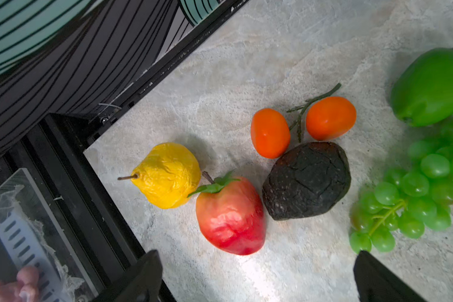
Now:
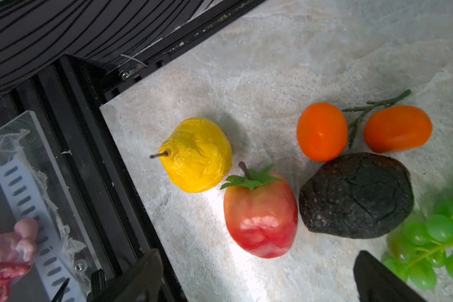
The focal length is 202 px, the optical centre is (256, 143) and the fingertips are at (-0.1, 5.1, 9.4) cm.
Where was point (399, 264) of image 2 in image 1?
[362, 234]
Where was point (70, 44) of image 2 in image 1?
[52, 104]
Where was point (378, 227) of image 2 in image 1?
[321, 200]
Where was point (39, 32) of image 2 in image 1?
[24, 99]
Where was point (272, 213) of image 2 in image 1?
[234, 209]
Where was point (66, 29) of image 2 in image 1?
[47, 92]
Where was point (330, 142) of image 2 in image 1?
[276, 139]
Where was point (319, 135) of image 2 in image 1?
[264, 135]
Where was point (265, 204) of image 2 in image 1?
[227, 202]
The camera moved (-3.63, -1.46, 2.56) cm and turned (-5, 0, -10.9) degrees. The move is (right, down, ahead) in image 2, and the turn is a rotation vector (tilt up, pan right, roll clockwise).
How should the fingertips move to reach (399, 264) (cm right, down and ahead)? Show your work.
Match in image 1: (362, 234)
Lens distortion: small
Corrected for the turn = (362, 234) rotated by (5, 0, 10.9) degrees = (341, 231)
Disparity in x = 341 - 399 = -58 px
Pixels from centre = 341 - 256 = 85 px
Depth = (focal length · move right - pixels from centre · move ahead) / disparity = (202 · (-3.63) - 85 · 2.56) / (-58) = (-733.26 - 217.6) / (-58) = -950.86 / (-58) = 16.4 cm
Right of the camera ≈ 11.6 cm
Down from the camera ≈ 9.1 cm
From the fingertips = (right, down, depth) - fingertips = (11.6, 9.1, 16.4) - (-0.1, 5.1, 9.4) = (11.7, 4.0, 7.0) cm
Is that point where the fingertips would close? no
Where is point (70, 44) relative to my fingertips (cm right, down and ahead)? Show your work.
Match in image 1: (52, 104)
Lens distortion: small
Corrected for the turn = (52, 104) rotated by (5, 0, 10.9) degrees = (59, 46)
Disparity in x = 59 - 70 = -11 px
Pixels from centre = 59 - 256 = -197 px
Depth = (focal length · move right - pixels from centre · move ahead) / disparity = (202 · (-3.63) - (-197) · 2.56) / (-11) = (-733.26 - (-504.32)) / (-11) = -228.94 / (-11) = 20.8 cm
Right of the camera ≈ -19.2 cm
Down from the camera ≈ -9.6 cm
From the fingertips = (right, down, depth) - fingertips = (-19.2, -9.6, 20.8) - (-0.1, 5.1, 9.4) = (-19.1, -14.7, 11.4) cm
Is that point where the fingertips would close? no
